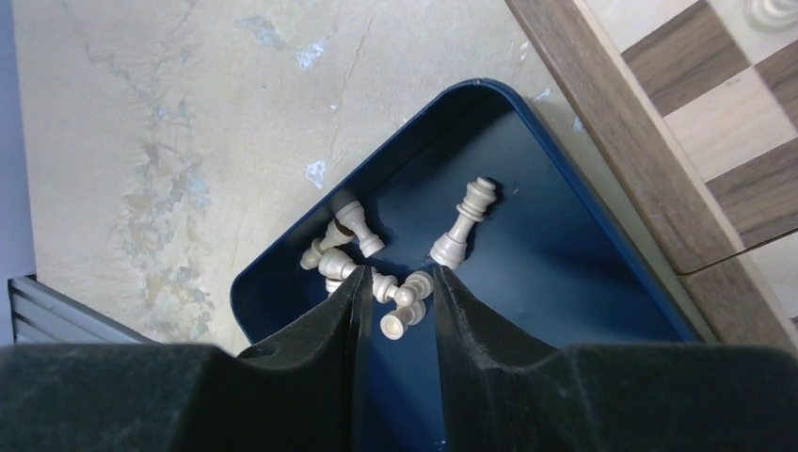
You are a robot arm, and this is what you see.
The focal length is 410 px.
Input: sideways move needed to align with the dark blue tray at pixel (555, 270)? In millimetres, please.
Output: right 76
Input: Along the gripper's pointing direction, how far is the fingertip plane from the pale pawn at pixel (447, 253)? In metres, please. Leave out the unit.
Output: 0.041
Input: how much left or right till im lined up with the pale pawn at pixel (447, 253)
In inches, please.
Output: right 0.9
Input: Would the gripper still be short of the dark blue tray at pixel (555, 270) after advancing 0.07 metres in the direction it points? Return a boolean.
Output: False
